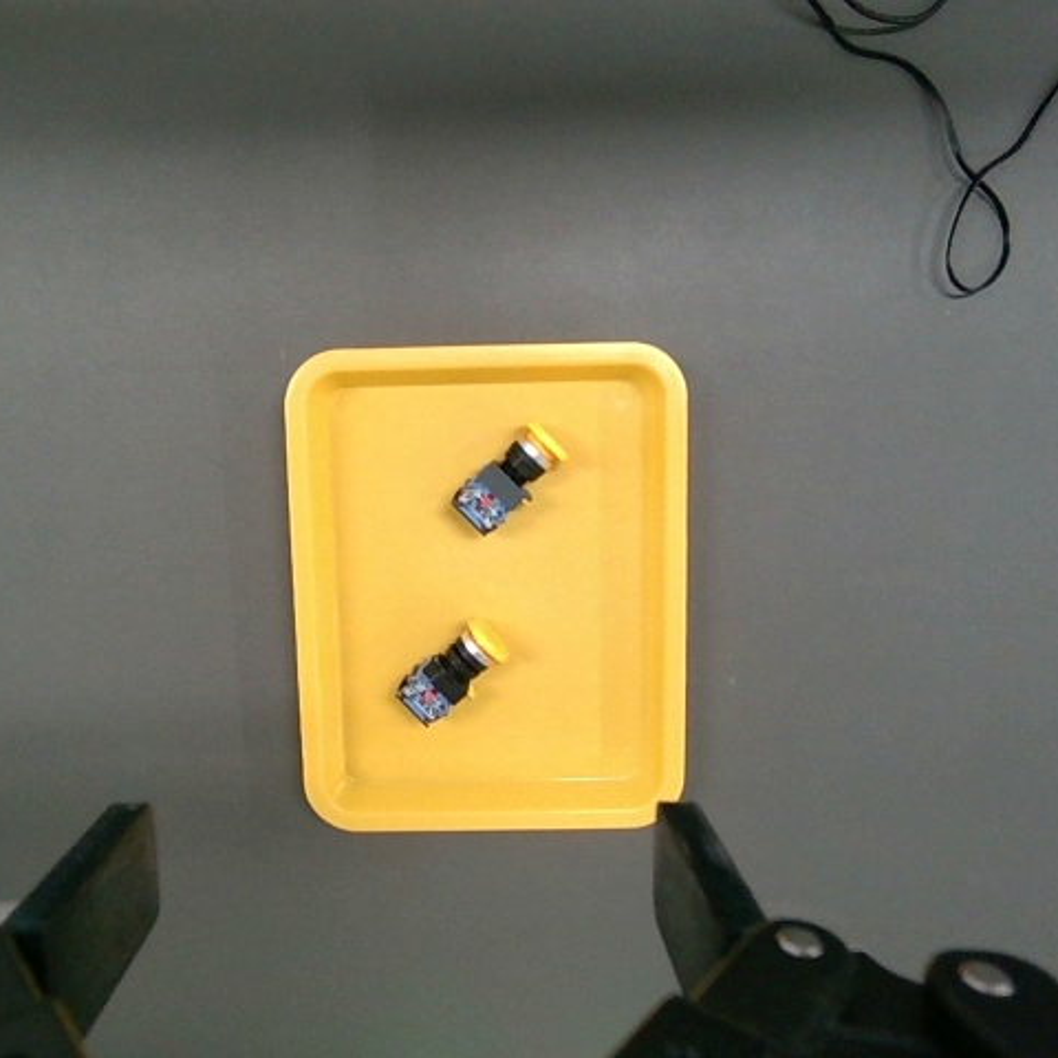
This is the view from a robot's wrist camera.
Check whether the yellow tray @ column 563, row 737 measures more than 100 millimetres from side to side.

yep

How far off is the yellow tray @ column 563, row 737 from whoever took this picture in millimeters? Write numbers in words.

six hundred thirteen millimetres

